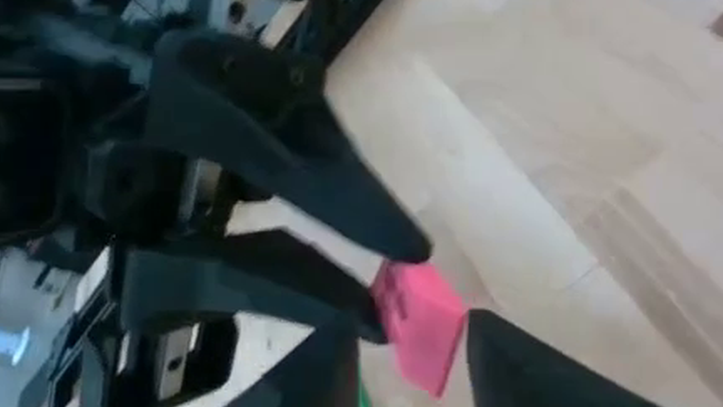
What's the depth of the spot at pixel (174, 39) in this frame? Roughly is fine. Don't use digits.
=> Five inches
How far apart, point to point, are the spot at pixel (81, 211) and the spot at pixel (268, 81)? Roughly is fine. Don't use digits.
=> Three inches
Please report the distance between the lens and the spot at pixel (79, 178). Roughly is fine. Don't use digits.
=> Six inches
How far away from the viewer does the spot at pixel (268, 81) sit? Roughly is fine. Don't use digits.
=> Six inches
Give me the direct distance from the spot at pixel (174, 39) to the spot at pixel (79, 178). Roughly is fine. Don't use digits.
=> Two inches
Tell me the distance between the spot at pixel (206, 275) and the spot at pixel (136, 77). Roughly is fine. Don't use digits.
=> Two inches
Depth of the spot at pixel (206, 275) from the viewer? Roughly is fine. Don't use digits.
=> Six inches
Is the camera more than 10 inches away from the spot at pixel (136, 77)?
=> No
